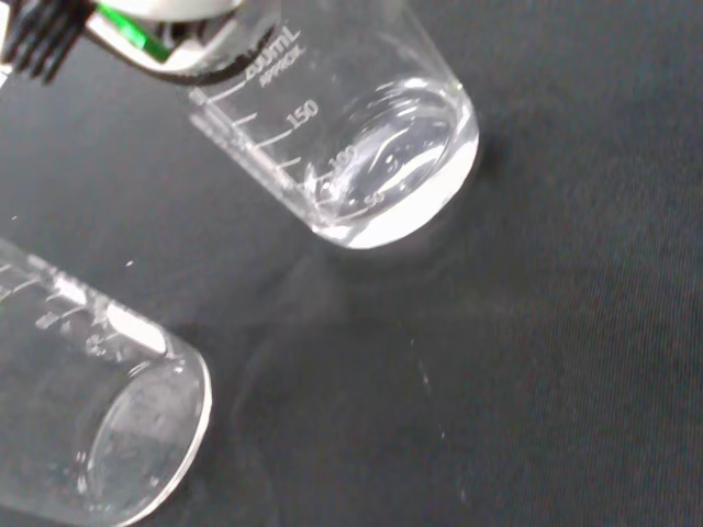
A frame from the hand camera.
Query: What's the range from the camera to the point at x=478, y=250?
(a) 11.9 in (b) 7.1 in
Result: (b) 7.1 in
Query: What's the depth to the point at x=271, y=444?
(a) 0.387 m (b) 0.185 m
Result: (b) 0.185 m
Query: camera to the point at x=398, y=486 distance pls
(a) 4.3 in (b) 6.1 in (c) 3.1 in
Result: (b) 6.1 in
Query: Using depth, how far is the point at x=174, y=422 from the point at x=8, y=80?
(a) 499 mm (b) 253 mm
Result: (a) 499 mm
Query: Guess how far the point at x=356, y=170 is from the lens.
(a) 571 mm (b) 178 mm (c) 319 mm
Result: (b) 178 mm
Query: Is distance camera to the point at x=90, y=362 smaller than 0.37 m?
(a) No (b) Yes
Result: (b) Yes
